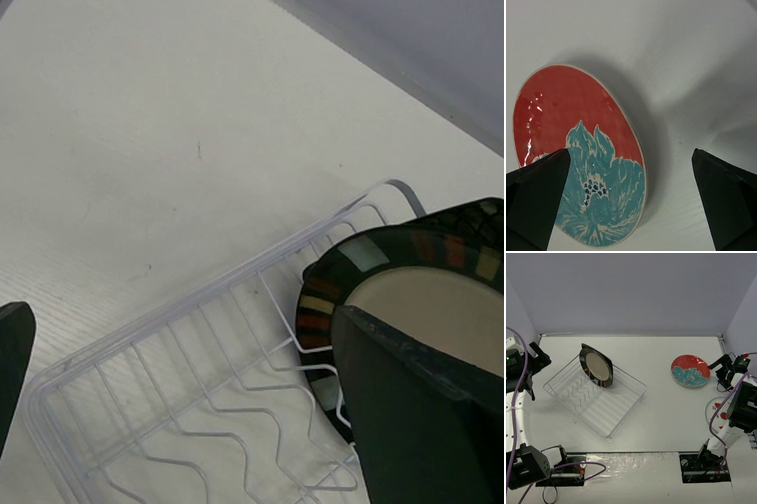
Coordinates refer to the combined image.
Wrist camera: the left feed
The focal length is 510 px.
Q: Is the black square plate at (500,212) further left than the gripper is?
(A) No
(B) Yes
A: (A)
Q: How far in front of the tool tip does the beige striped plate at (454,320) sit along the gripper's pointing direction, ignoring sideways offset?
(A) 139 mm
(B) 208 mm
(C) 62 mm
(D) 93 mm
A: (D)
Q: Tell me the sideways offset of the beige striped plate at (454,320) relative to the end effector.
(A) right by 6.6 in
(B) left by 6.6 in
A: (A)
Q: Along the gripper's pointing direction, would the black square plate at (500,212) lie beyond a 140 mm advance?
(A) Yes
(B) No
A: (B)
